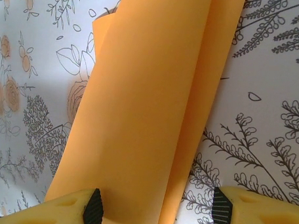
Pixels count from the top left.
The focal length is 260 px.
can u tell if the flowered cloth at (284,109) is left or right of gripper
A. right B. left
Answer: A. right
